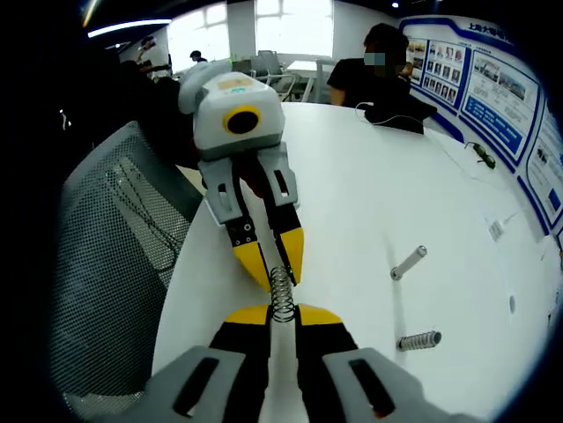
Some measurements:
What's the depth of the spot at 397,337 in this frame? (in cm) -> Approx. 13.1 cm
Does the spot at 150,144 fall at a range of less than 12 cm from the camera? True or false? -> False
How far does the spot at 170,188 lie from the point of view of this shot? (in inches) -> Approx. 8.7 in
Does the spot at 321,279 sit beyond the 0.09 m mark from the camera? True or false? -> True
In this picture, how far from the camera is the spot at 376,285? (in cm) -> Approx. 17.3 cm
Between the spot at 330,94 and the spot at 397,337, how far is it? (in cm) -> Approx. 104.4 cm
